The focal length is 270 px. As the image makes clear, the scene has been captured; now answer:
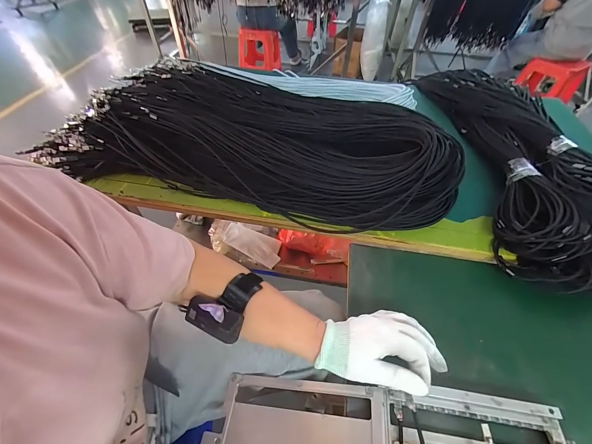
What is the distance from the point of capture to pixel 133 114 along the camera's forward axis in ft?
1.856

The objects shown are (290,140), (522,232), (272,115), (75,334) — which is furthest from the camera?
(272,115)

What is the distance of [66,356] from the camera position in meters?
0.208

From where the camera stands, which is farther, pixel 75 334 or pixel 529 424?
pixel 529 424

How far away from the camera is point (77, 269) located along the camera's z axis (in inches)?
8.35

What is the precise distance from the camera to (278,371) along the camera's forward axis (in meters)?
0.364

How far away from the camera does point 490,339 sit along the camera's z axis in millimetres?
437

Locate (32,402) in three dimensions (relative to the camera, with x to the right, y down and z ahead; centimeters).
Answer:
(-17.6, 12.0, 18.3)

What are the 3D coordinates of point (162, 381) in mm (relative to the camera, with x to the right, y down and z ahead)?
(-189, 225, 388)

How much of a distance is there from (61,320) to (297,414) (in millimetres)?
263

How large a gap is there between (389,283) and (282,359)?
21.9cm

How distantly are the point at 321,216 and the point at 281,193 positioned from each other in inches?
3.30

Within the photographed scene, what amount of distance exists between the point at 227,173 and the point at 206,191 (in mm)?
50

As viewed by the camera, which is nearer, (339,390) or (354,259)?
(339,390)

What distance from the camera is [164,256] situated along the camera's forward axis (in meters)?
0.315

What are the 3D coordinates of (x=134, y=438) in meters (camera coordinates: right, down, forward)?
(-0.184, 0.248, 0.314)

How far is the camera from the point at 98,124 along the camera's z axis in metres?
0.556

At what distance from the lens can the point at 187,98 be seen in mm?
633

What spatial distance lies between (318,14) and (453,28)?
1.181 m

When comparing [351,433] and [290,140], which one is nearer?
[351,433]

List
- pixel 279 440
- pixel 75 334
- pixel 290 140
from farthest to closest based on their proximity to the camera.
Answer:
1. pixel 290 140
2. pixel 279 440
3. pixel 75 334

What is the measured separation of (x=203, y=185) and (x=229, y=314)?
0.903ft

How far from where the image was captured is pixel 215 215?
1.581ft
